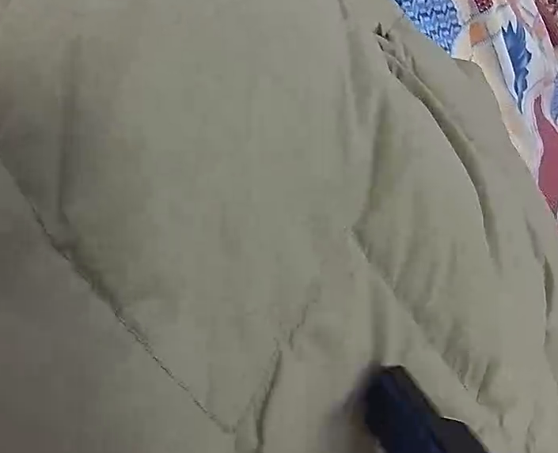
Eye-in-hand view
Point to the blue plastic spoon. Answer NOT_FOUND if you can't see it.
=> NOT_FOUND
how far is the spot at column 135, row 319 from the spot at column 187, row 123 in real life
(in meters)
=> 0.042 m.
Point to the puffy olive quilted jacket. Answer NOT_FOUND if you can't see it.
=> column 98, row 207
